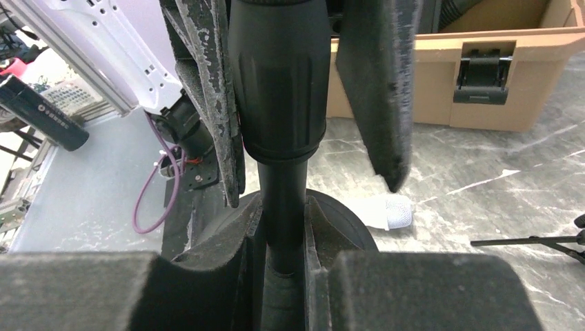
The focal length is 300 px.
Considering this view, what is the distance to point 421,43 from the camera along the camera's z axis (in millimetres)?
357

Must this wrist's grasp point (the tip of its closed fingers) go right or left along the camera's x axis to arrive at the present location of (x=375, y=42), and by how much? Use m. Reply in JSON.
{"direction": "right", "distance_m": 0.028}

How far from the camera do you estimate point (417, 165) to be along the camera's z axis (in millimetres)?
460

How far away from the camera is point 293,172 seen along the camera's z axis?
10.0cm

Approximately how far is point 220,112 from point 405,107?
1.97 inches

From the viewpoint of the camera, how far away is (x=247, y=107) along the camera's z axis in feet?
0.275

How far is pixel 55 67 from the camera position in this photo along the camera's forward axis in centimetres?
93.4

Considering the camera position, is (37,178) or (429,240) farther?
(37,178)

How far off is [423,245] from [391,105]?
0.356 meters

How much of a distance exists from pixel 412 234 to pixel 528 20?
1.292 feet

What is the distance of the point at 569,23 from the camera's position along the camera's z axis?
1.066ft

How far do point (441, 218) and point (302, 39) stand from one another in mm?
394

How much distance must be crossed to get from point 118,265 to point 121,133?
856 millimetres

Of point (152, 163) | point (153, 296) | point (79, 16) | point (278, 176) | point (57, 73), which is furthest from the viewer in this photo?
point (57, 73)

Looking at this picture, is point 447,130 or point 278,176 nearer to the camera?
point 278,176

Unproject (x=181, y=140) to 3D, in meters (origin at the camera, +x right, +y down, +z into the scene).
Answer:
(-0.215, -0.044, 0.549)

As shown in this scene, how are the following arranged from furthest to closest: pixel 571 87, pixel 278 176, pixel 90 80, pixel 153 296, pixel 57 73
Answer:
pixel 57 73, pixel 90 80, pixel 571 87, pixel 278 176, pixel 153 296

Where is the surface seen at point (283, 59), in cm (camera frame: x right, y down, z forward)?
(-0.4, -2.5, 7.2)

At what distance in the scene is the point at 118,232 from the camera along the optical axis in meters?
0.561

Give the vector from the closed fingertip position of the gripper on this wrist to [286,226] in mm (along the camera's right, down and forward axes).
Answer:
(1, 6, -33)

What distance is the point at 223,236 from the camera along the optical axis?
0.299 feet

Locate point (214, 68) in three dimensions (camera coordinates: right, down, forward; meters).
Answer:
(-0.021, -0.024, 0.076)

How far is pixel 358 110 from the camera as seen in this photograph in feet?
0.348

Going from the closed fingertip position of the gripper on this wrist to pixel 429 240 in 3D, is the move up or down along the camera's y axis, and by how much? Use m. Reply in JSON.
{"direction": "down", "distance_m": 0.080}

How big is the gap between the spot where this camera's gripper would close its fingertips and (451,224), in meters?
0.325
